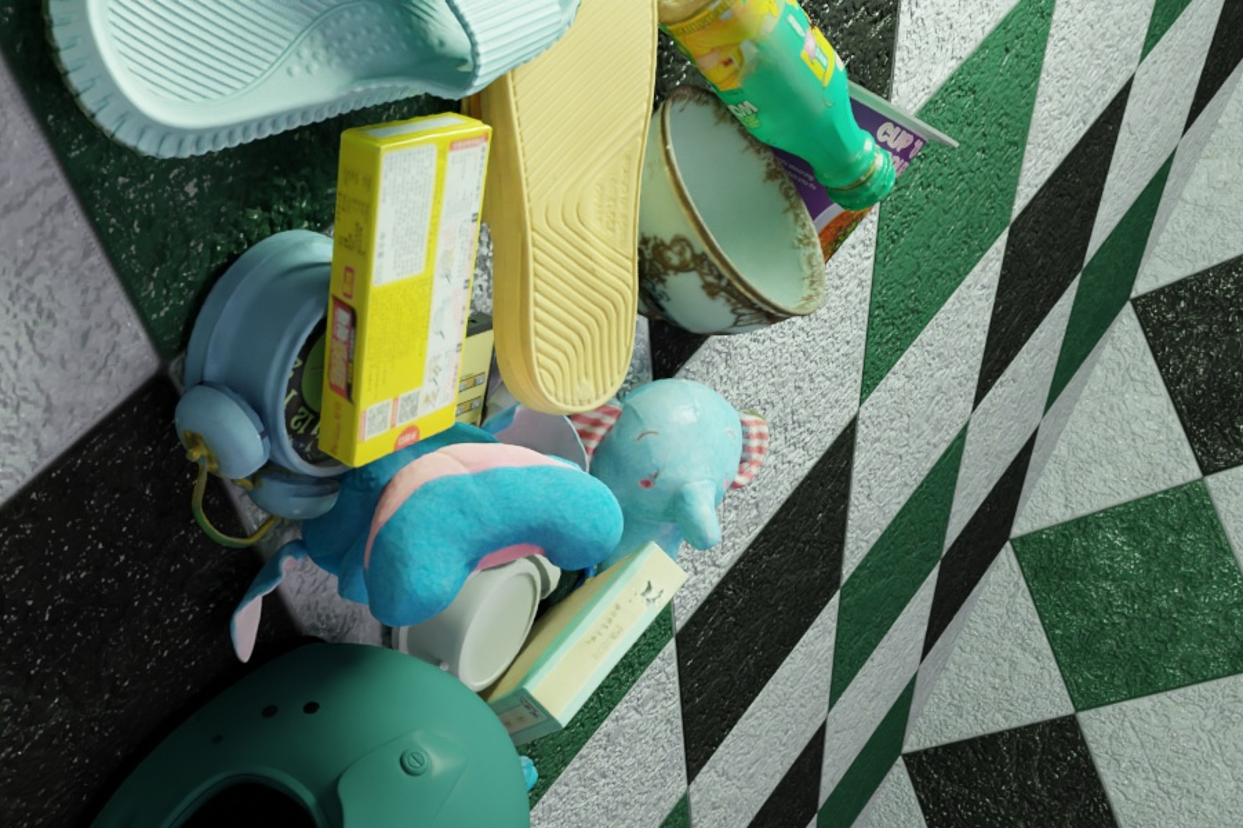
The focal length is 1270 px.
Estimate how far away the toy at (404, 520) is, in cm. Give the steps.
Edge pixels: (231, 626), (616, 497)
Actual size ≈ 21.2 cm
Size in pixels = √((616 − 231)² + (626 − 497)²) = 406 px
Distance from the camera = focal length × actual size / size in pixels = 1270 × 21.2 / 406 = 66.3 cm
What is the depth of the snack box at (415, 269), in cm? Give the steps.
Edge pixels: (417, 117), (377, 459)
Actual size ≈ 15.7 cm
Size in pixels = √((417 − 377)² + (459 − 117)²) = 344 px
Distance from the camera = focal length × actual size / size in pixels = 1270 × 15.7 / 344 = 58.0 cm
